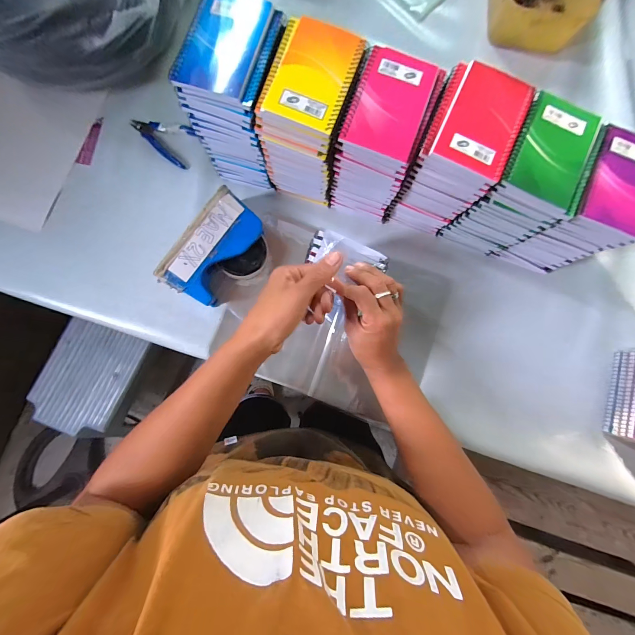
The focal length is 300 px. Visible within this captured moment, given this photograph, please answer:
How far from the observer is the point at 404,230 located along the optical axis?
505mm

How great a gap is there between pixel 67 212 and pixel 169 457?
1.465ft

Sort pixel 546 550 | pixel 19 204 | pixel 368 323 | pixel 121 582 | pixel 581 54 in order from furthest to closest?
pixel 546 550
pixel 581 54
pixel 19 204
pixel 368 323
pixel 121 582

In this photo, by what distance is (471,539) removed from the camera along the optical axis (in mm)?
280

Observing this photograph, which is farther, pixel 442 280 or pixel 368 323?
pixel 442 280

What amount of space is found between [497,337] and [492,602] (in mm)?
391

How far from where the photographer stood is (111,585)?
179 mm

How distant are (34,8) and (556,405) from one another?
34.16 inches

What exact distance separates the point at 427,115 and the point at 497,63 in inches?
14.99

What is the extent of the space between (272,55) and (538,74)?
1.772ft

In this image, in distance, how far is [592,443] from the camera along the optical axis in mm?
466

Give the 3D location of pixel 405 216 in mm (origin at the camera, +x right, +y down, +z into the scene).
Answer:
(146, -167, 492)

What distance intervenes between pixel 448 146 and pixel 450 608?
0.405 meters

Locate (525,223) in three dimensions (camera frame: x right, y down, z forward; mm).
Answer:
(266, -120, 381)

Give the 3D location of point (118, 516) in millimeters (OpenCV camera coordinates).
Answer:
(-159, 159, 237)

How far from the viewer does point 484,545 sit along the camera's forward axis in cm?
27.5

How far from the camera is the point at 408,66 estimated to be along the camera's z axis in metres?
0.346

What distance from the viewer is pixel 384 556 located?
0.200m

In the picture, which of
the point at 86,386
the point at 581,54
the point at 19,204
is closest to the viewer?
the point at 19,204

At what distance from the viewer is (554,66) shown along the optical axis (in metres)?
0.551

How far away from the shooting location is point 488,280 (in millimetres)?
518

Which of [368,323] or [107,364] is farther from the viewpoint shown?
[107,364]

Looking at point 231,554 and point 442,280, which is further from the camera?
point 442,280
